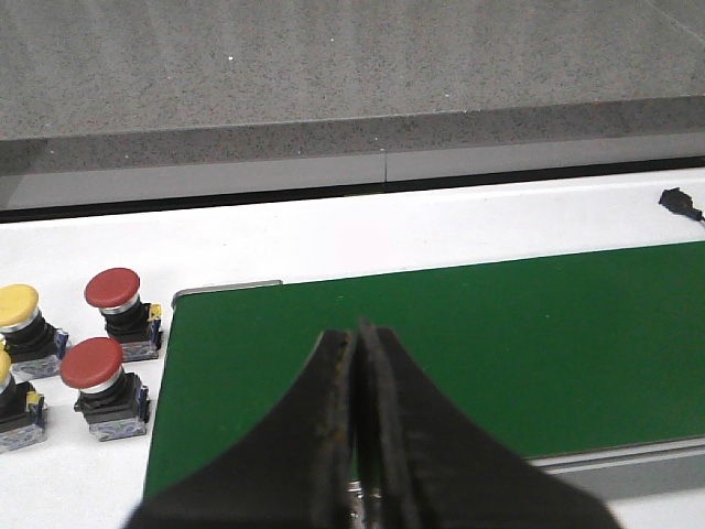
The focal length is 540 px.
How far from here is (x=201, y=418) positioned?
1.050 feet

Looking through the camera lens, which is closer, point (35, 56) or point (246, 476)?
point (246, 476)

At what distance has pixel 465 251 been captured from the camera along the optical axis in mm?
515

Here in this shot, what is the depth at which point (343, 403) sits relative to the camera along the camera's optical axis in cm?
8.5

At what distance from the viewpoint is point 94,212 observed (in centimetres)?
57.4

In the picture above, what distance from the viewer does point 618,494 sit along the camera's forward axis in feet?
1.109

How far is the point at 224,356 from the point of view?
352 mm

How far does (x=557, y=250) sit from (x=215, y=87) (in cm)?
38.2

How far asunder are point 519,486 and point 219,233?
509mm

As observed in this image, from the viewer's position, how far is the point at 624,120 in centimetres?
54.9

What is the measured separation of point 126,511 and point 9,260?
297 millimetres

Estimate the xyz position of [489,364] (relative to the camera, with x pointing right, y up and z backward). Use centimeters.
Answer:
(8.5, -7.8, -34.0)

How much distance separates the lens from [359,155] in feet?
1.819

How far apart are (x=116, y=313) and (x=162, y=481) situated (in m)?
0.143

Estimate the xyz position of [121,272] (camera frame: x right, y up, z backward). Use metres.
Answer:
(-0.171, -0.024, -0.401)

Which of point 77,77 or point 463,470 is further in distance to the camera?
point 77,77

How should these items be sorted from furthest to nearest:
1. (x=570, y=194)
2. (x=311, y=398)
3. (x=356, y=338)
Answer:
(x=570, y=194) → (x=356, y=338) → (x=311, y=398)

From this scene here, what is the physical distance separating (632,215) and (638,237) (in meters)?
0.034

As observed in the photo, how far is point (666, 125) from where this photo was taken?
559 mm

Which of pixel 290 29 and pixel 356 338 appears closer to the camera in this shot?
pixel 356 338

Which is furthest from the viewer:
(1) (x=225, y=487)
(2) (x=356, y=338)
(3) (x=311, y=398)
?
(2) (x=356, y=338)

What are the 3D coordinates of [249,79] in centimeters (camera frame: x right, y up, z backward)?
(-11.1, 17.1, -58.0)

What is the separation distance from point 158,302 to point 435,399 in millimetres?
436
